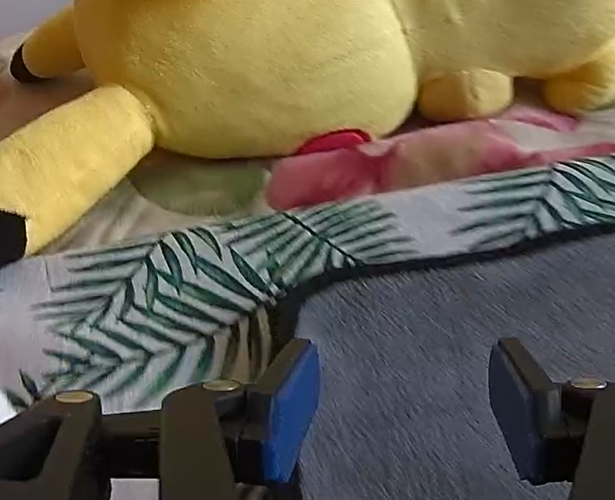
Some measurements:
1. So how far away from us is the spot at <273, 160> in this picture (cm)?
38.6 centimetres
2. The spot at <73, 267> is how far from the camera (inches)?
12.4 inches
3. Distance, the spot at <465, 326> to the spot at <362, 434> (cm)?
6.0 centimetres
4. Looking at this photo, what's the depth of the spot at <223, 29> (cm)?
34.2 centimetres
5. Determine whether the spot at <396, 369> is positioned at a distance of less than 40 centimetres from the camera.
yes
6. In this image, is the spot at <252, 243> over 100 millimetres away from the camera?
yes
